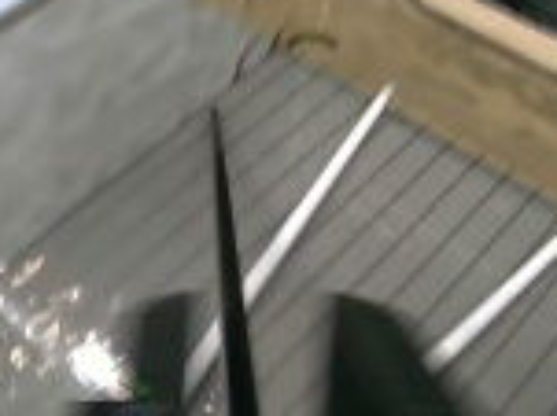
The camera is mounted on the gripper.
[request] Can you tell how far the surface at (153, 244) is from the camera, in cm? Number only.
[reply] 23.1
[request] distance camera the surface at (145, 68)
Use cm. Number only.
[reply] 23.4
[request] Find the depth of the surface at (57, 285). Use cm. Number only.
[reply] 21.9
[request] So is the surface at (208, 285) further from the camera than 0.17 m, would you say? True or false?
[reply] true
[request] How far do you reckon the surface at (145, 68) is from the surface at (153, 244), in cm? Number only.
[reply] 5.1
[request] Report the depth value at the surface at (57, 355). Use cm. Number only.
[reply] 20.6
